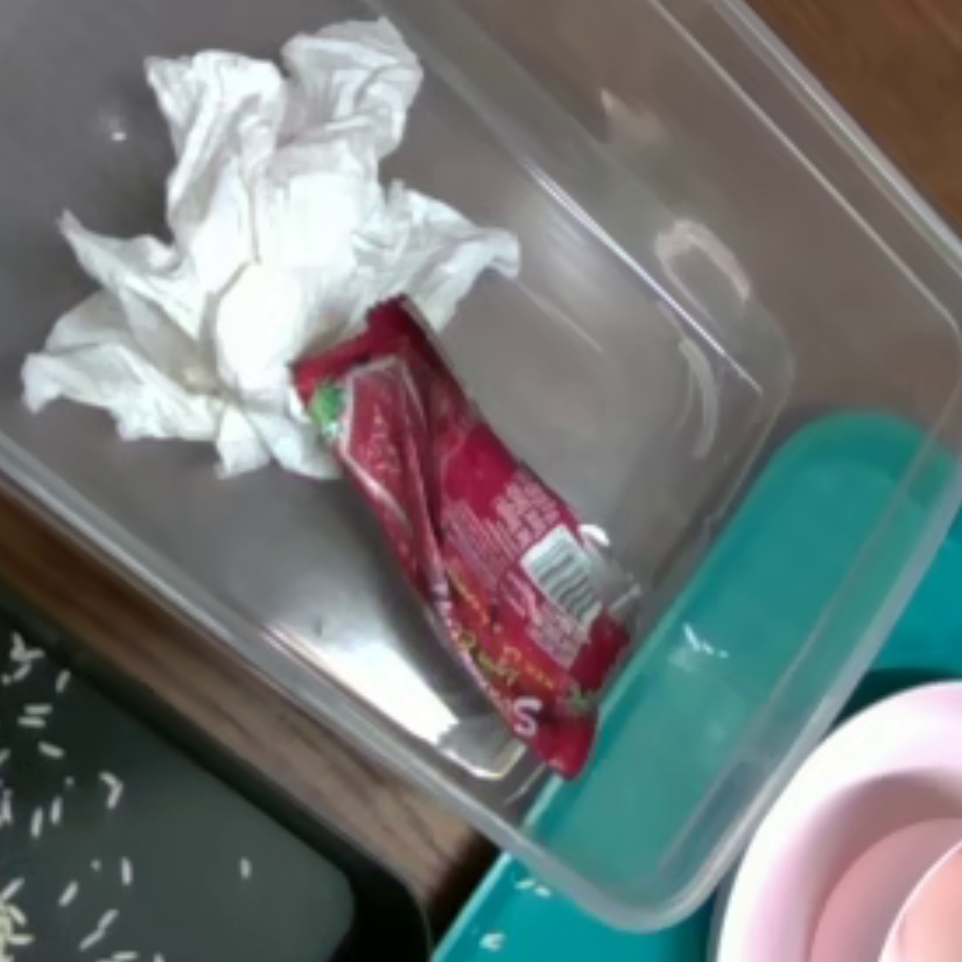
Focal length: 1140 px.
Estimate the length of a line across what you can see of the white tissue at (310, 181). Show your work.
Real size ≈ 12.2 cm
Edge pixels: (217, 449), (366, 24)
Size in pixels = √((366 - 217)² + (449 - 24)²) = 450 px
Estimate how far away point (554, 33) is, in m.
0.319
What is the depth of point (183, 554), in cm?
31.1
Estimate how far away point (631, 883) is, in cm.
25.2
